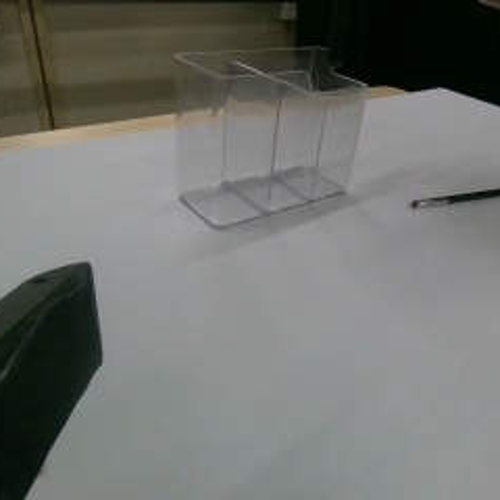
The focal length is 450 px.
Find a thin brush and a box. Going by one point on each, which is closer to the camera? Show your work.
Thin brush: at (478, 194), depth ≈ 37.7 cm
Box: at (269, 130), depth ≈ 28.6 cm
Compare the depths: 28.6 < 37.7
Answer: box
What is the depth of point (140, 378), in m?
0.201
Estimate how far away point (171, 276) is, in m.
0.262
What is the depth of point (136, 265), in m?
0.267
